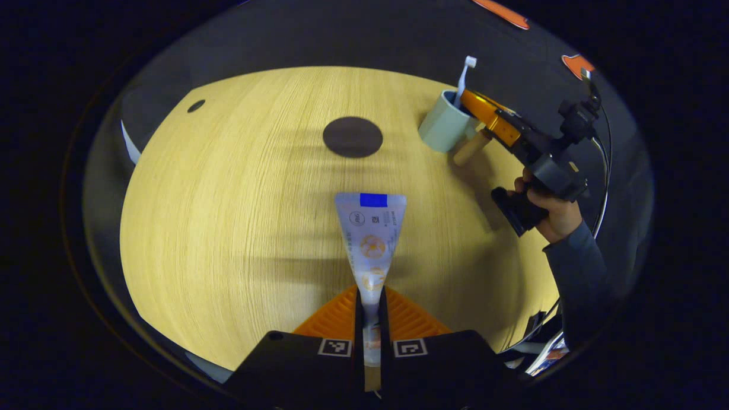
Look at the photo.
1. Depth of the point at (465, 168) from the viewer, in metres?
Roughly 0.307 metres.
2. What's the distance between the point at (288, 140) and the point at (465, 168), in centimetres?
Roughly 32.1 centimetres.
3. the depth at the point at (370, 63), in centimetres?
Roughly 39.1 centimetres.
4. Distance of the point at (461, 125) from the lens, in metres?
Roughly 0.240 metres.
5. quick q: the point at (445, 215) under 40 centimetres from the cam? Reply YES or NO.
YES.
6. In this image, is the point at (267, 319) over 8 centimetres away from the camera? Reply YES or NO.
YES.
